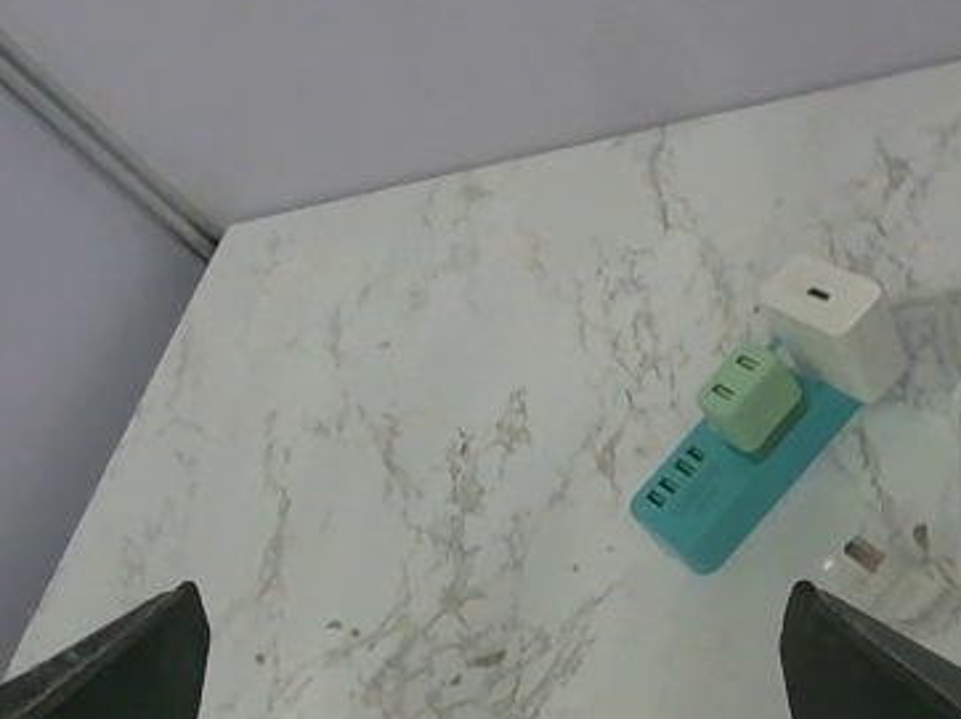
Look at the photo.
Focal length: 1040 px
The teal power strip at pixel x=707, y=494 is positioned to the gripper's right.
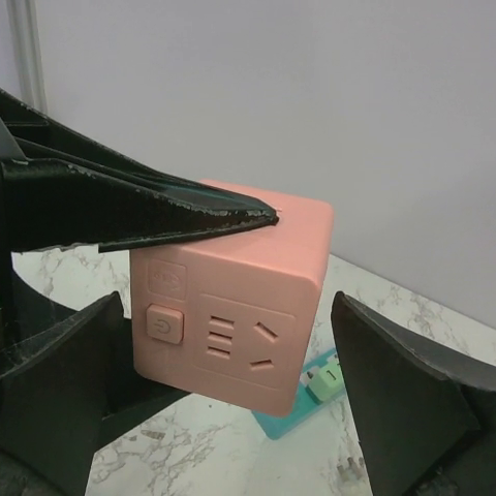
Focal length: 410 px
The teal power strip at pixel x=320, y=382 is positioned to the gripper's right.
